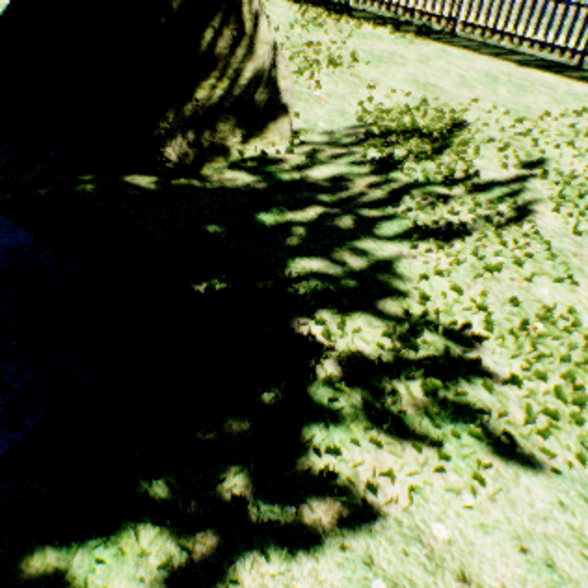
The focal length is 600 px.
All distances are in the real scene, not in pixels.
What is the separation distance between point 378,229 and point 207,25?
2.79m

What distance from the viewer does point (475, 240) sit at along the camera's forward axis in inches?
243

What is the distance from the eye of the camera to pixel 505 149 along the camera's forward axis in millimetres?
7878

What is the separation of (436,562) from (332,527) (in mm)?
604

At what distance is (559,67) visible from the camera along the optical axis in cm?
1086

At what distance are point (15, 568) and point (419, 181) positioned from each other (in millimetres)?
5464

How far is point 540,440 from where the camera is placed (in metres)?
4.45

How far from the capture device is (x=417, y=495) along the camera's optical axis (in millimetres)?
4001

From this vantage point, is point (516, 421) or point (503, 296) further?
point (503, 296)

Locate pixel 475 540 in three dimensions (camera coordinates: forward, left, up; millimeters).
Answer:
(3843, -1054, -1397)

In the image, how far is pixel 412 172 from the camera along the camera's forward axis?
7093 millimetres

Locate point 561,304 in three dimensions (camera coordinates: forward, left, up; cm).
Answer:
(560, -240, -4)

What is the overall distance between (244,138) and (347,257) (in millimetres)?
2200

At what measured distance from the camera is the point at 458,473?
13.6ft

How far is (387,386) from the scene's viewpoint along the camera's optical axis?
4.62 m

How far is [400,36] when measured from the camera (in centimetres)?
1127

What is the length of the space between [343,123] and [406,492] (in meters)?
5.32

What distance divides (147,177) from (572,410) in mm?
4513

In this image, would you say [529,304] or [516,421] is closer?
[516,421]

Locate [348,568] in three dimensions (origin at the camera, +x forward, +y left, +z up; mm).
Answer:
(3614, -294, -1475)

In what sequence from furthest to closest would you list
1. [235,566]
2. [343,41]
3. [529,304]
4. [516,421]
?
[343,41], [529,304], [516,421], [235,566]

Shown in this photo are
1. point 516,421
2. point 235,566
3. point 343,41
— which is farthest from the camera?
point 343,41
